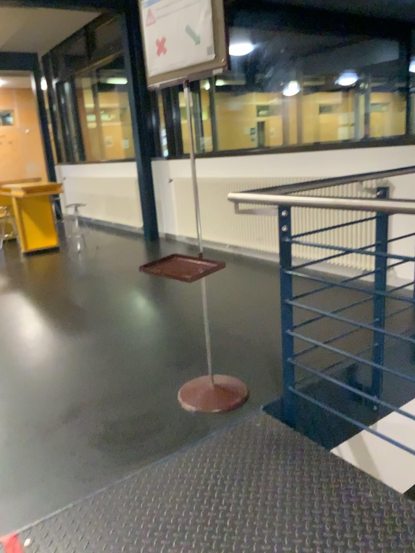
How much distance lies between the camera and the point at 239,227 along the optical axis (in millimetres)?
4906

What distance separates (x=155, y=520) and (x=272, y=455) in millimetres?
526

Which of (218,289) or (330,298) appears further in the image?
(218,289)

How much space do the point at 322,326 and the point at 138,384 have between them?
1.07 metres

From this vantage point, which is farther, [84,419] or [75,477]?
[84,419]

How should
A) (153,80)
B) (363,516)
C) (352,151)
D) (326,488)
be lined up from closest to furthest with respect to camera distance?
(363,516), (326,488), (153,80), (352,151)

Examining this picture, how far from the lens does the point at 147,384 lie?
2.46m

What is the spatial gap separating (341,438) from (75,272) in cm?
340

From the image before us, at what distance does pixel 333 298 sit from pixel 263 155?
7.35 ft

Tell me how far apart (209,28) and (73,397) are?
182 cm

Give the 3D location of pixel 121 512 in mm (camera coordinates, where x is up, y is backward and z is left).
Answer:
(-826, -1581, 292)

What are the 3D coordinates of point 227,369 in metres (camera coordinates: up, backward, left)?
(-0.55, -2.56, -0.11)

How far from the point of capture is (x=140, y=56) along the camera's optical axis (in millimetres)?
2070

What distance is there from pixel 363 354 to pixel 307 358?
293 millimetres

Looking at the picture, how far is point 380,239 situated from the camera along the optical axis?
1.75 metres

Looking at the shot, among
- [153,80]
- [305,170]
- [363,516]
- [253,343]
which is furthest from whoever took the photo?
[305,170]

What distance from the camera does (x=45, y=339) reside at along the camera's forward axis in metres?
3.19

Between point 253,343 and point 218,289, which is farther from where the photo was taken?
point 218,289

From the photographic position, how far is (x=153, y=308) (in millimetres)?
3650

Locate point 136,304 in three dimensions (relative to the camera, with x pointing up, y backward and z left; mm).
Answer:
(-280, -3787, 576)

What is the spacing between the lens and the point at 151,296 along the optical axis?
3965 millimetres

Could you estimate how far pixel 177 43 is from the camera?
1.87 m

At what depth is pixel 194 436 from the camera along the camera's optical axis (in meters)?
1.99
